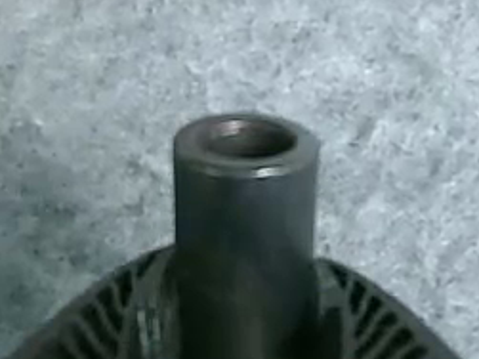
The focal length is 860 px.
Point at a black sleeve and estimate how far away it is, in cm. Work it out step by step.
Position in the image: (243, 226)
Endpoints: (180, 259), (313, 259)
Size in pixels = 313 − 180 = 133 px
Actual size ≈ 1.8 cm
Depth = focal length × actual size / size in pixels = 860 × 1.8 / 133 = 11.6 cm
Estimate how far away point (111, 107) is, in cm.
20.5
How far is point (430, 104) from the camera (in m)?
0.217
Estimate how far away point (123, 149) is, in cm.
20.0
